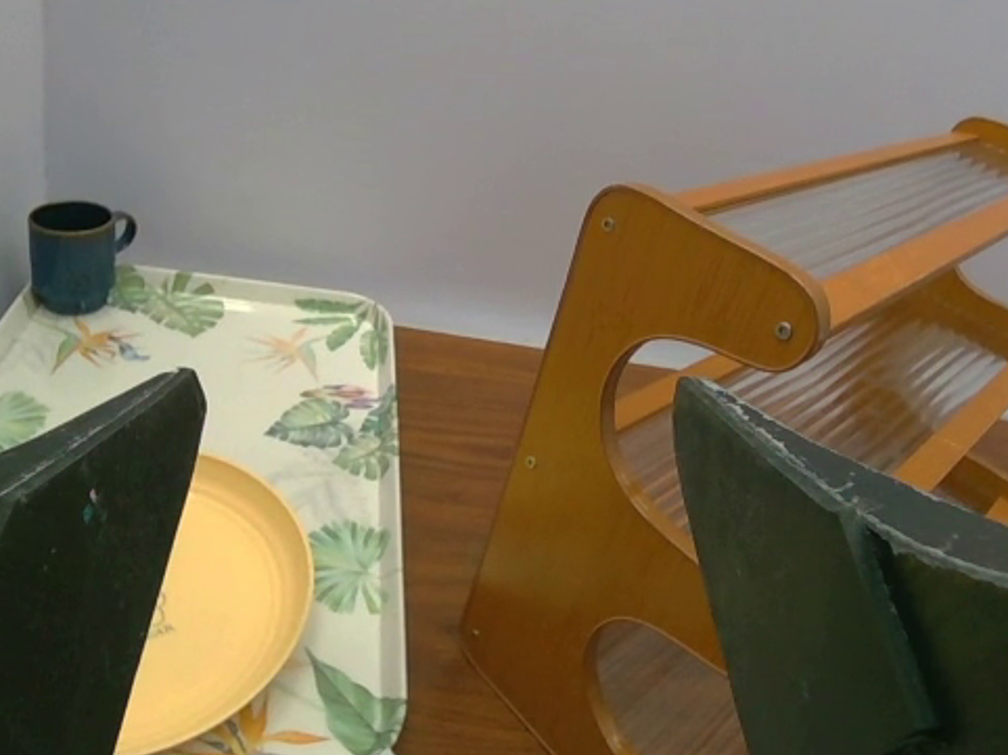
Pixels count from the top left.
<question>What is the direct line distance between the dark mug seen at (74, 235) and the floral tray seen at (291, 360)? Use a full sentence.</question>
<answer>The distance from the dark mug seen at (74, 235) to the floral tray seen at (291, 360) is 196 millimeters.</answer>
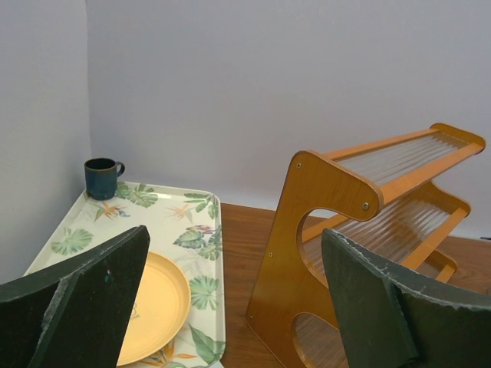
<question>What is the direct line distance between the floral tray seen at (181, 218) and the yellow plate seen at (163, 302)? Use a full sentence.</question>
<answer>The distance from the floral tray seen at (181, 218) to the yellow plate seen at (163, 302) is 229 millimeters.</answer>
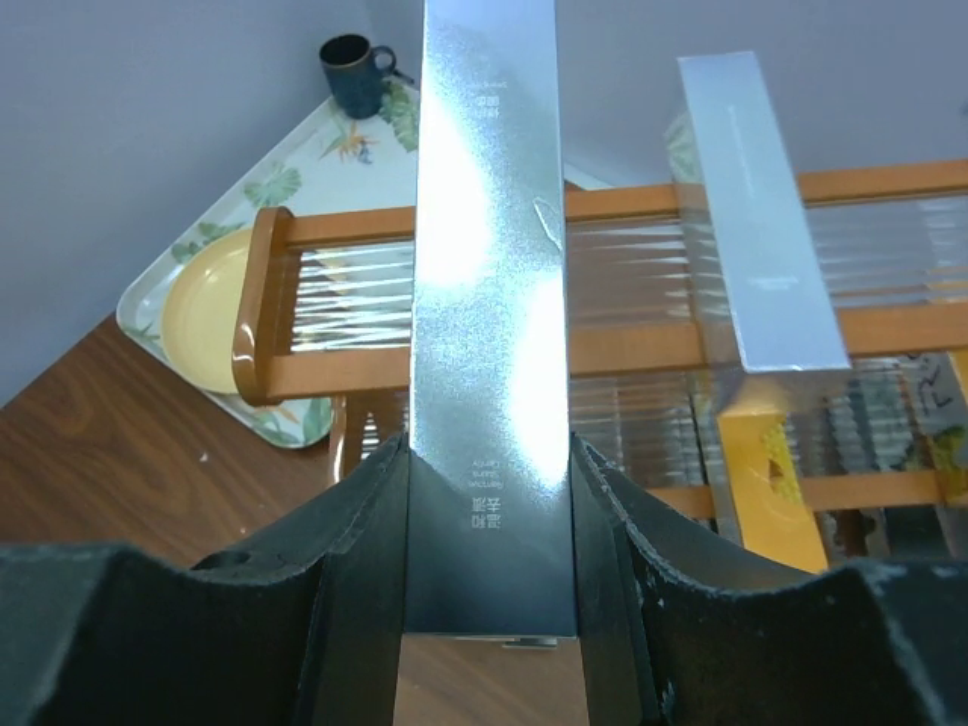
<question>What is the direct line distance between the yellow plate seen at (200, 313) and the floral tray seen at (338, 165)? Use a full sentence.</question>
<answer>The distance from the yellow plate seen at (200, 313) to the floral tray seen at (338, 165) is 244 millimeters.</answer>
